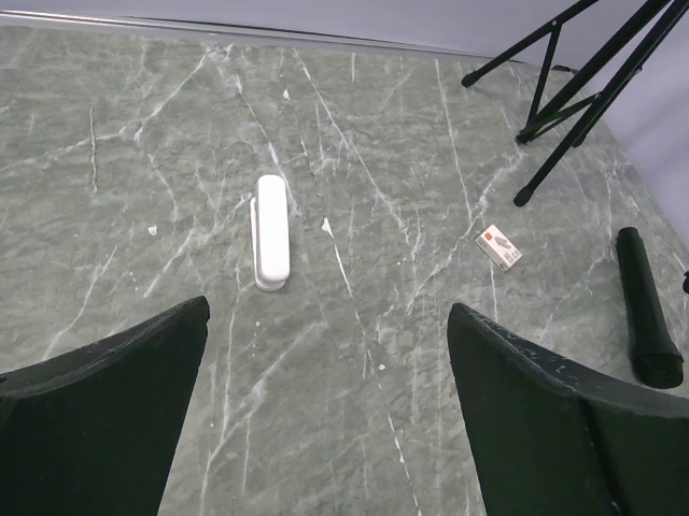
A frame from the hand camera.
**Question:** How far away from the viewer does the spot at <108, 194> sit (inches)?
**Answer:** ~15.9 inches

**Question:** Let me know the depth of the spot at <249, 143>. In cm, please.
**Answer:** ~48.5 centimetres

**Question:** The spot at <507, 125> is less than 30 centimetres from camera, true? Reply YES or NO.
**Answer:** NO

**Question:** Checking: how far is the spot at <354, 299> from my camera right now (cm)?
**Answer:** ~43.9 centimetres

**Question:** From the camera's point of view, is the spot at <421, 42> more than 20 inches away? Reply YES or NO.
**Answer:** YES

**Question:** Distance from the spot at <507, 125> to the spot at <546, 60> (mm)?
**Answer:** ~105 millimetres

